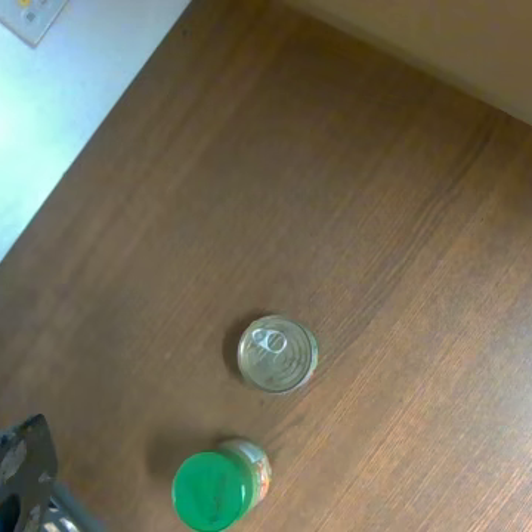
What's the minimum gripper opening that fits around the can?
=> ~3.1in
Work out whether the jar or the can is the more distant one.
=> The can
